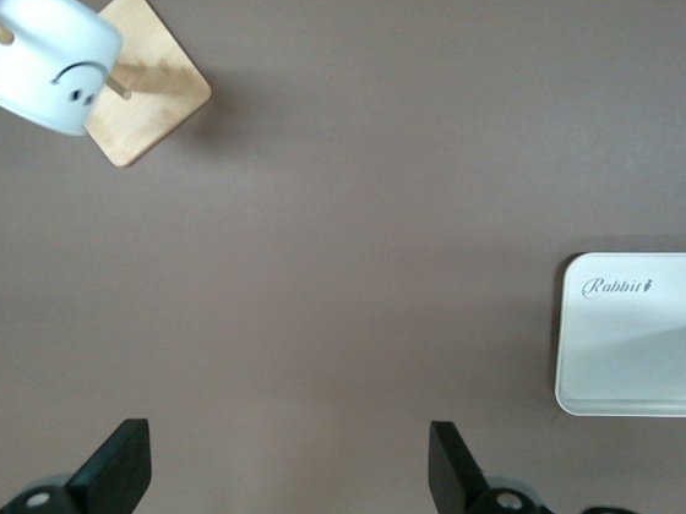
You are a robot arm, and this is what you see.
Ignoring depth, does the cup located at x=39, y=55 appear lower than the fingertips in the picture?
no
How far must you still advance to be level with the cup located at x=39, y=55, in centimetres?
16.0 centimetres
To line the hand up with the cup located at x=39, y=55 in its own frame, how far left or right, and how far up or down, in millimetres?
left 173 millimetres, up 187 millimetres
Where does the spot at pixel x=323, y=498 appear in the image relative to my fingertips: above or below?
below
